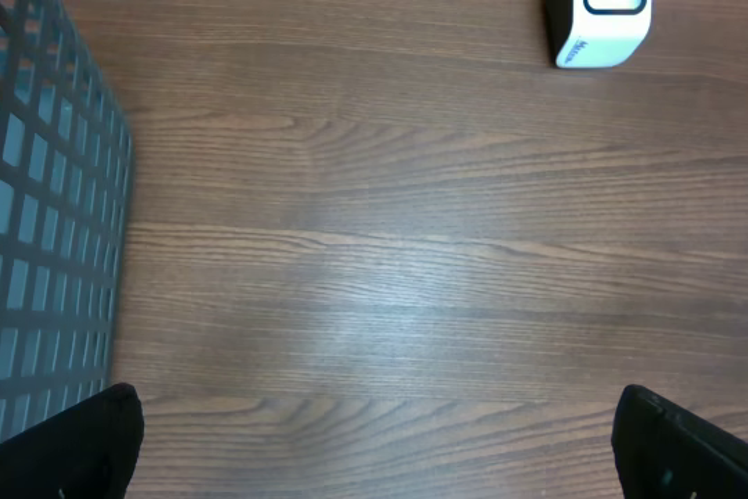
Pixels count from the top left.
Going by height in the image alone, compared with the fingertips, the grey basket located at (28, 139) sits higher.
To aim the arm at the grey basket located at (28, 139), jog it 19.0 centimeters left and 1.9 centimeters up.
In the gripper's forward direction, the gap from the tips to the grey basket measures 17.6 centimeters.
